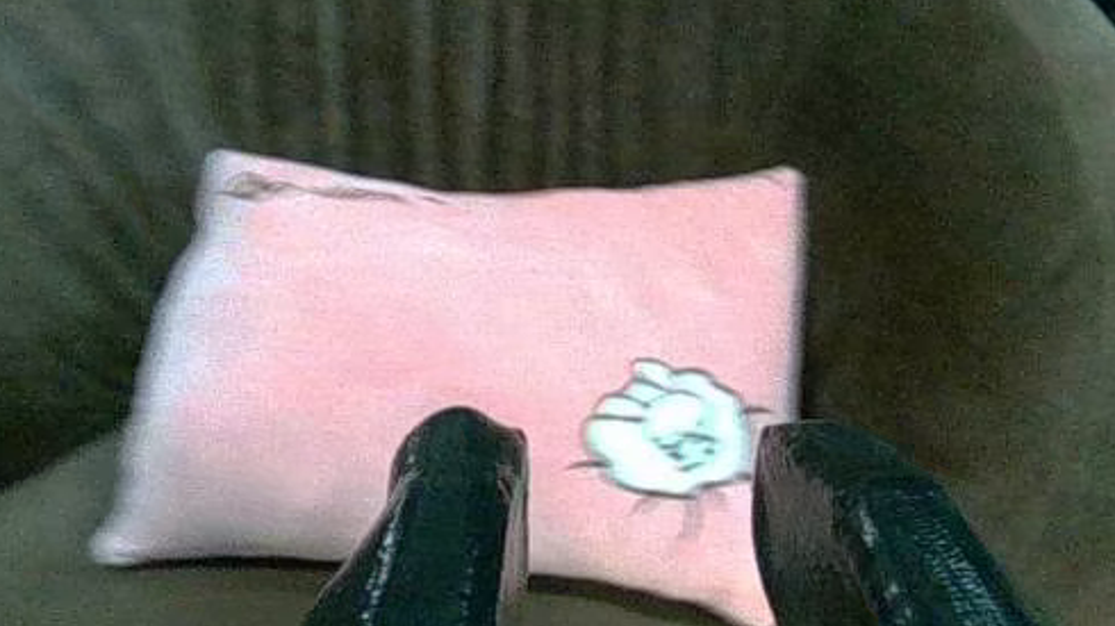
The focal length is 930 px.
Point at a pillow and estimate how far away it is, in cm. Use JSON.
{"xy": [433, 342], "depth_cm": 48.0}
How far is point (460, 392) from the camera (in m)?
0.470
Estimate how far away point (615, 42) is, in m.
0.582
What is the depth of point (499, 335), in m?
0.480
